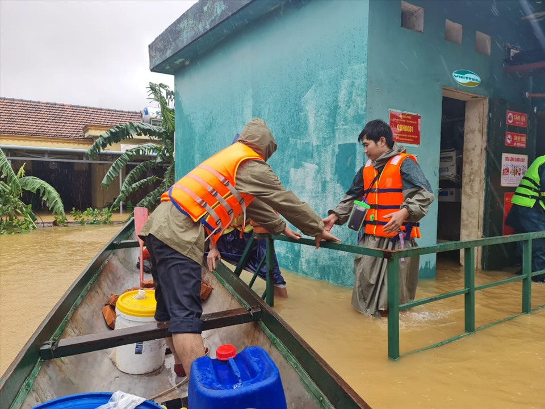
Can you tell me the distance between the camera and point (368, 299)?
141 inches

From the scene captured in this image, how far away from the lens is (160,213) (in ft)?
7.10

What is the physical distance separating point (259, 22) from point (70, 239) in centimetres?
736

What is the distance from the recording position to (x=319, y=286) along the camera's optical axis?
4594mm

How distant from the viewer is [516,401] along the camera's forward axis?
2180 millimetres

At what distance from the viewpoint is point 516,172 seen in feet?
18.0

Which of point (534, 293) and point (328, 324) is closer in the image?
point (328, 324)

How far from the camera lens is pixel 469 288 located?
2928 millimetres

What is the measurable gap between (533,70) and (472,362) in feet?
14.9

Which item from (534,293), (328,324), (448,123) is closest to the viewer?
(328,324)

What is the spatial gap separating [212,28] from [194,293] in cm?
544

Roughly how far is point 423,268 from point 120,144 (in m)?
15.2

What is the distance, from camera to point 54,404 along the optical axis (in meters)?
1.27

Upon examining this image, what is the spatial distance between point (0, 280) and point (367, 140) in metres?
6.00

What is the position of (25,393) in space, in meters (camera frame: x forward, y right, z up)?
(1.52, -1.01, -0.77)

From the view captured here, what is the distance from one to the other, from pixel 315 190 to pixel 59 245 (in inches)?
272

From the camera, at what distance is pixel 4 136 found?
14.7 m

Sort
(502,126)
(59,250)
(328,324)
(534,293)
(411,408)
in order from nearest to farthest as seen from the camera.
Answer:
(411,408), (328,324), (534,293), (502,126), (59,250)

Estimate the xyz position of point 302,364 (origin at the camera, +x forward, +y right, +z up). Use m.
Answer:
(1.71, 0.14, -0.73)

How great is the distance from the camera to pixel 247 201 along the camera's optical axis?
2338 millimetres

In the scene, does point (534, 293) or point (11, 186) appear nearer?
point (534, 293)

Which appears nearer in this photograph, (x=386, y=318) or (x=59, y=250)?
(x=386, y=318)

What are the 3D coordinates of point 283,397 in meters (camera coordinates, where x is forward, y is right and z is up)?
(1.37, 0.04, -0.71)
